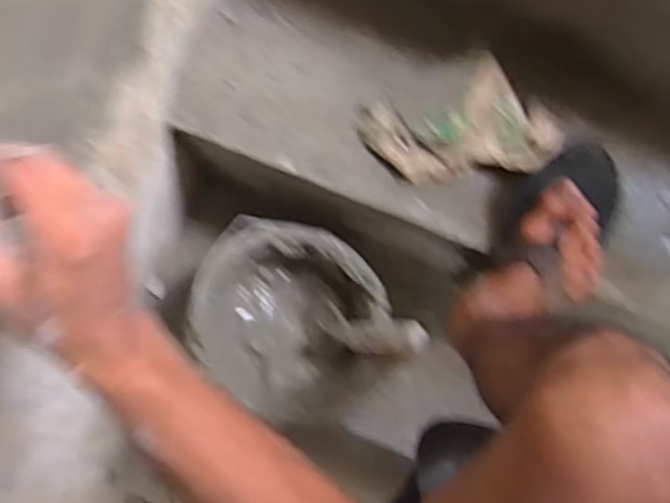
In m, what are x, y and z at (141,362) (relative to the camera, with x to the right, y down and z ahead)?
(-0.116, 0.066, 0.399)

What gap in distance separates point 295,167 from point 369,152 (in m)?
0.09

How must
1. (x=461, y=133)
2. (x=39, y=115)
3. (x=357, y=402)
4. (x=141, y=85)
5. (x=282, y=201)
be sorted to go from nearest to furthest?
(x=39, y=115) < (x=141, y=85) < (x=461, y=133) < (x=357, y=402) < (x=282, y=201)

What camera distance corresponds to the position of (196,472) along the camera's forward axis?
408 millimetres

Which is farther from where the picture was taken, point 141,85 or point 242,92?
point 242,92

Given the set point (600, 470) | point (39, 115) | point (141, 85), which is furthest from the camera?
point (141, 85)

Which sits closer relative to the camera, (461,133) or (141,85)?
(141,85)

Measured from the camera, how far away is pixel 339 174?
823 millimetres

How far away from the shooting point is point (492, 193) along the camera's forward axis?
793 mm

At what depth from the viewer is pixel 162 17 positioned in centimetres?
69.1

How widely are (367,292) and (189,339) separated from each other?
0.790 feet

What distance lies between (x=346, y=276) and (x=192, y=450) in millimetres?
512

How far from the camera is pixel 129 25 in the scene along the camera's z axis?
0.62 metres

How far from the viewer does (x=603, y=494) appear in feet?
1.19

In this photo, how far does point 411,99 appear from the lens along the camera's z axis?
80.9cm

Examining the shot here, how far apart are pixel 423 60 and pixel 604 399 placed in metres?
0.56

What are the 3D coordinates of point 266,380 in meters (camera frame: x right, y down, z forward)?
(-0.097, 0.182, 0.941)

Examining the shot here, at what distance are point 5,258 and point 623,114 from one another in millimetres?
1029

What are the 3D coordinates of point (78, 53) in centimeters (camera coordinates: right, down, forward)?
(-21.7, -16.8, 56.5)

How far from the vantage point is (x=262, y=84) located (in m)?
0.82

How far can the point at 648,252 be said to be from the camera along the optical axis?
818 mm

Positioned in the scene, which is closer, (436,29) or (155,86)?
(155,86)

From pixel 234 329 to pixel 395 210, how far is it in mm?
310
